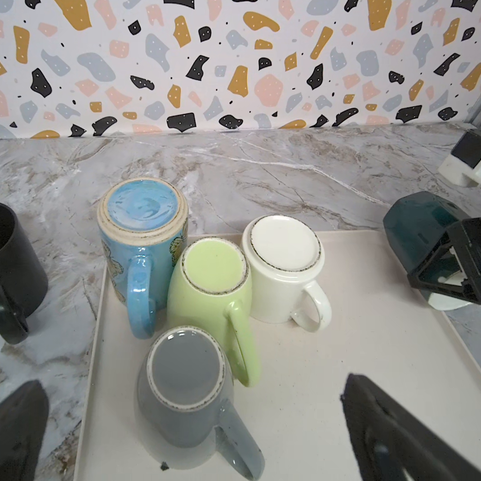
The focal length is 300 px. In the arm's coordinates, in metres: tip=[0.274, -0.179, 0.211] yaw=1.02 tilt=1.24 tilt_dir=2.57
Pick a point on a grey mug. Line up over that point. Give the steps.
Grey mug: at (184, 390)
Where the gripper would land: (179, 480)
Offset right in the picture ≈ -0.001 m
Offset up in the picture ≈ 0.032 m
Picture right, in the arm's axes = (cos(yaw), sin(yaw)) = (cos(1.02), sin(1.02)) = (0.523, 0.852)
Picture up, in the arm's axes = (-sin(yaw), cos(yaw)) = (-0.852, 0.523)
Move = offset right * picture right + offset up * picture up = -0.001 * (0.523, 0.852) + 0.032 * (-0.852, 0.523) = (-0.028, 0.016) m
Target = tip + move = (0.274, -0.179) + (-0.028, 0.016) = (0.246, -0.163) m
Length of the move = sqrt((-0.028)^2 + 0.016^2) = 0.032 m
Already lined up (within 0.02 m)? 0.032 >= 0.02, so no
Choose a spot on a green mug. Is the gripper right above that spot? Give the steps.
Green mug: at (211, 282)
Where the gripper would land: (179, 480)
Offset right in the picture ≈ 0.019 m
Offset up in the picture ≈ 0.105 m
Picture right, in the arm's axes = (cos(yaw), sin(yaw)) = (cos(1.02), sin(1.02)) = (0.523, 0.852)
Picture up, in the arm's axes = (-sin(yaw), cos(yaw)) = (-0.852, 0.523)
Move = offset right * picture right + offset up * picture up = 0.019 * (0.523, 0.852) + 0.105 * (-0.852, 0.523) = (-0.080, 0.071) m
Target = tip + move = (0.274, -0.179) + (-0.080, 0.071) = (0.194, -0.108) m
Length of the move = sqrt((-0.080)^2 + 0.071^2) = 0.107 m
Lined up (within 0.02 m)? 0.107 >= 0.02, so no
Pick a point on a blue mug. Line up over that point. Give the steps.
Blue mug: at (141, 241)
Where the gripper would land: (179, 480)
Offset right in the picture ≈ -0.040 m
Offset up in the picture ≈ 0.135 m
Picture right, in the arm's axes = (cos(yaw), sin(yaw)) = (cos(1.02), sin(1.02)) = (0.523, 0.852)
Picture up, in the arm's axes = (-sin(yaw), cos(yaw)) = (-0.852, 0.523)
Move = offset right * picture right + offset up * picture up = -0.040 * (0.523, 0.852) + 0.135 * (-0.852, 0.523) = (-0.136, 0.037) m
Target = tip + move = (0.274, -0.179) + (-0.136, 0.037) = (0.138, -0.142) m
Length of the move = sqrt((-0.136)^2 + 0.037^2) = 0.141 m
Already lined up (within 0.02 m)? 0.141 >= 0.02, so no
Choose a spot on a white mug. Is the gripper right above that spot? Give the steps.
White mug: at (282, 269)
Where the gripper would land: (179, 480)
Offset right in the picture ≈ 0.087 m
Offset up in the picture ≈ 0.134 m
Picture right, in the arm's axes = (cos(yaw), sin(yaw)) = (cos(1.02), sin(1.02)) = (0.523, 0.852)
Picture up, in the arm's axes = (-sin(yaw), cos(yaw)) = (-0.852, 0.523)
Move = offset right * picture right + offset up * picture up = 0.087 * (0.523, 0.852) + 0.134 * (-0.852, 0.523) = (-0.069, 0.144) m
Target = tip + move = (0.274, -0.179) + (-0.069, 0.144) = (0.205, -0.035) m
Length of the move = sqrt((-0.069)^2 + 0.144^2) = 0.160 m
Lined up (within 0.02 m)? 0.160 >= 0.02, so no
